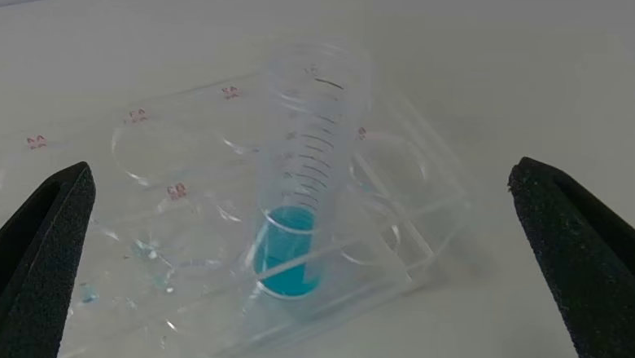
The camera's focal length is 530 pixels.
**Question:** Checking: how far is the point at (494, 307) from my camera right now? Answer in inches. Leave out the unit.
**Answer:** 10.2

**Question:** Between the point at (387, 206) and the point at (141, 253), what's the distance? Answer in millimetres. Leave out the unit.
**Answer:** 127

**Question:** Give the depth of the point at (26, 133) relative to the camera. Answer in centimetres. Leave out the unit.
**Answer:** 25.6

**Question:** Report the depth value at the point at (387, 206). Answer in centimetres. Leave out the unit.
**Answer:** 27.8

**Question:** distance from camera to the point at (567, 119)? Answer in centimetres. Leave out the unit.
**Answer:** 35.9

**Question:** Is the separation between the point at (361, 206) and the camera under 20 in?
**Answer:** yes

